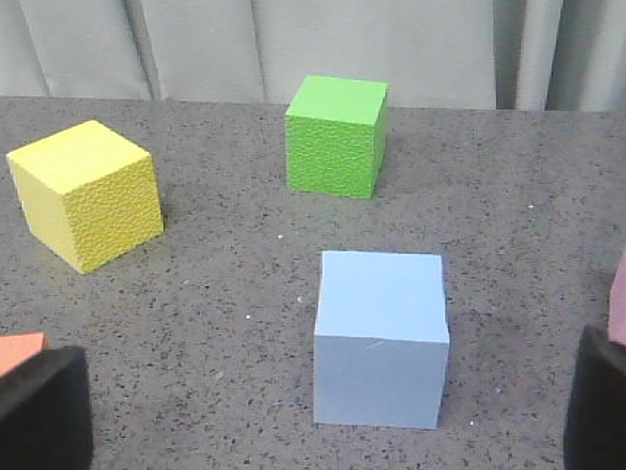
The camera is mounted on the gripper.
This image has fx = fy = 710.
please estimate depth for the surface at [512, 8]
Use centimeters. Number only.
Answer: 57.0
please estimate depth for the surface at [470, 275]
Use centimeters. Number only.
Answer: 43.5
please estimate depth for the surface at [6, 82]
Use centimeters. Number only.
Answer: 61.6
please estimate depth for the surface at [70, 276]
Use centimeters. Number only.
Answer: 43.5
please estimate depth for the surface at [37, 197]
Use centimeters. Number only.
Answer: 42.6
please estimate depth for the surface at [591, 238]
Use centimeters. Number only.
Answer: 46.1
